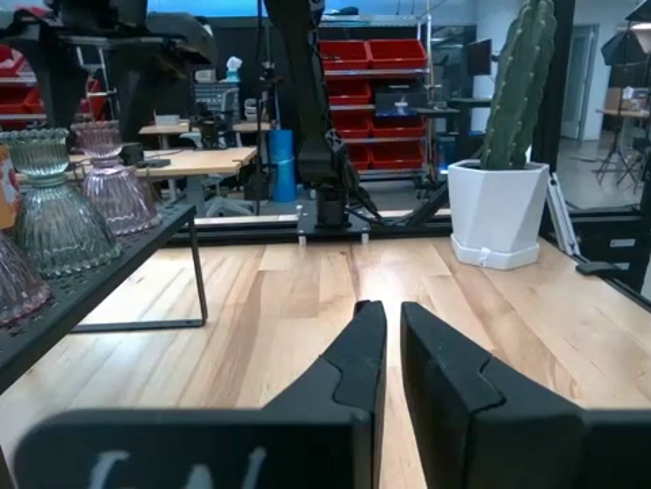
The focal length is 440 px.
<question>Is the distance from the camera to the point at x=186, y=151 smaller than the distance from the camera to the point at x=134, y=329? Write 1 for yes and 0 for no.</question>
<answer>0</answer>
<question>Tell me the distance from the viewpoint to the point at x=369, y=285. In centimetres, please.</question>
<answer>58.6 cm.</answer>
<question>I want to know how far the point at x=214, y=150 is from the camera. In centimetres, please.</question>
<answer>280.8 cm.</answer>
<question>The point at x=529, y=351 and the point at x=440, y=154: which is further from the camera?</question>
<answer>The point at x=440, y=154.</answer>
